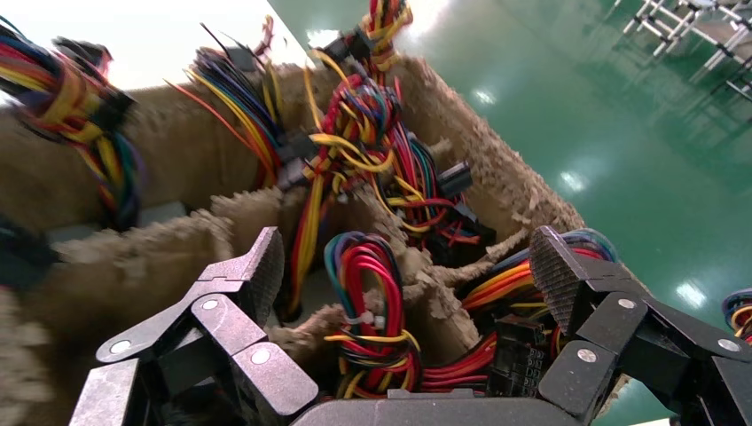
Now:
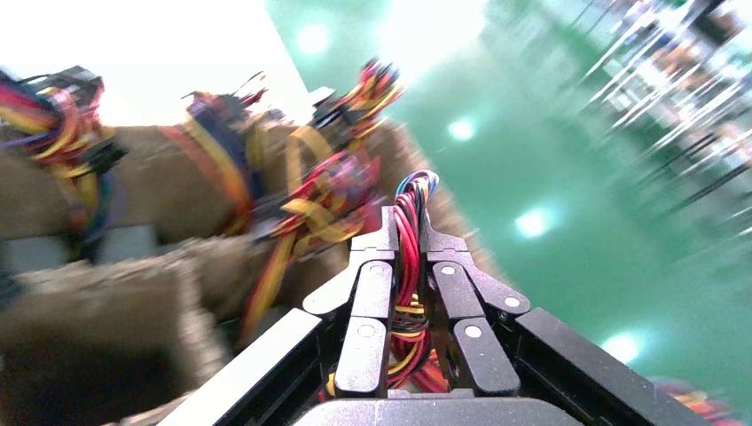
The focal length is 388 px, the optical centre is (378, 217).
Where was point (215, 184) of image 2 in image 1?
[238, 147]
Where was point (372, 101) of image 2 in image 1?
[384, 29]
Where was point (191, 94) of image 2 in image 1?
[198, 51]
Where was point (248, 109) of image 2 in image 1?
[260, 58]
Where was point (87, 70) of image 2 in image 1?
[88, 41]
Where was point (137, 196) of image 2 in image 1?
[162, 169]
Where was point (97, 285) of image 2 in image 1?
[131, 251]
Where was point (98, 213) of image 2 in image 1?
[124, 186]
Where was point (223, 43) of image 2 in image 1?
[231, 32]
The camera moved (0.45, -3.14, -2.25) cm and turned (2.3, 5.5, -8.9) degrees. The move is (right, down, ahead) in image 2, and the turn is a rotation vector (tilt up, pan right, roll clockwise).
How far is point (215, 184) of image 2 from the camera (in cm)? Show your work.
Match in image 1: (238, 147)
Lens distortion: small
Without the rotation = (238, 147) rotated by (-2.3, -5.5, 8.9) degrees = (208, 136)
Parallax in y = 136 - 184 = -48 px
Pixels from centre = 136 - 217 = -81 px
Depth = (focal length · move down - pixels from centre · move ahead) / parallax = (388 · (-3.14) - (-81) · (-2.25)) / (-48) = (-1218.32 - 182.25) / (-48) = -1400.57 / (-48) = 29.2 cm
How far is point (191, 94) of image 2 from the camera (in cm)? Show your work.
Match in image 1: (198, 51)
Lens distortion: small
Without the rotation = (198, 51) rotated by (-2.3, -5.5, 8.9) degrees = (183, 32)
Parallax in y = 32 - 94 = -62 px
Pixels from centre = 32 - 217 = -185 px
Depth = (focal length · move down - pixels from centre · move ahead) / parallax = (388 · (-3.14) - (-185) · (-2.25)) / (-62) = (-1218.32 - 416.25) / (-62) = -1634.57 / (-62) = 26.4 cm
